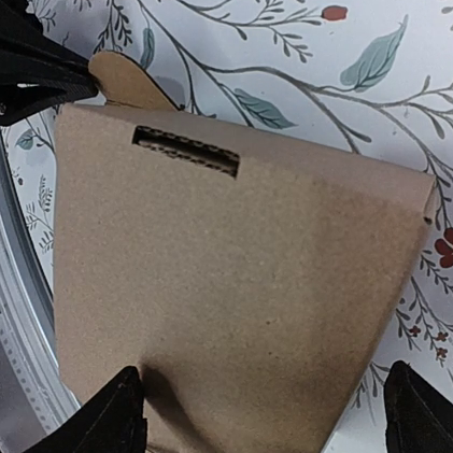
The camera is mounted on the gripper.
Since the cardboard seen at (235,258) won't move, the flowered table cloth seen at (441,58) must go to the left in the image to meet it.
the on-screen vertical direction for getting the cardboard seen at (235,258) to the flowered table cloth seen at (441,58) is up
